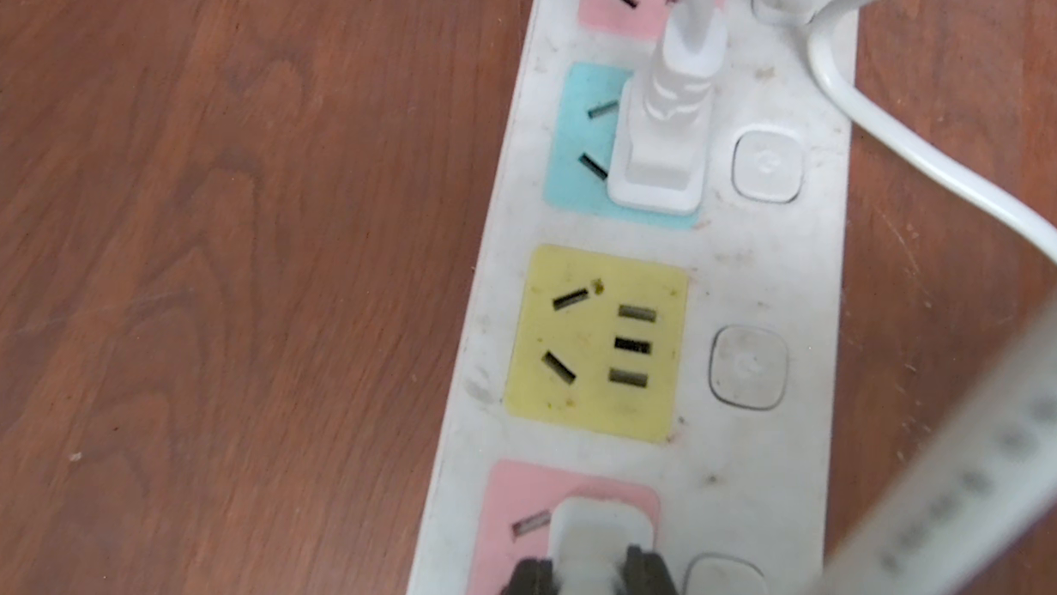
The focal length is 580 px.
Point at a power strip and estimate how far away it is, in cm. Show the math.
Pixel: (646, 367)
Edge pixels: (477, 262), (836, 340)
Size in pixels = sqrt((836 - 477)^2 + (340 - 262)^2) = 367 px
Physical size ≈ 7.7 cm
Depth = focal length * physical size / size in pixels = 580 * 7.7 / 367 = 12.2 cm
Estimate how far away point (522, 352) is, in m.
0.119
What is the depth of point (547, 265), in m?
0.124
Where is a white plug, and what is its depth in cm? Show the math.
Pixel: (657, 163)
Edge pixels: (620, 100), (710, 115)
Size in pixels = sqrt((710 - 620)^2 + (115 - 100)^2) = 91 px
Physical size ≈ 1.9 cm
Depth = focal length * physical size / size in pixels = 580 * 1.9 / 91 = 12.1 cm
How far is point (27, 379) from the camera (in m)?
0.146
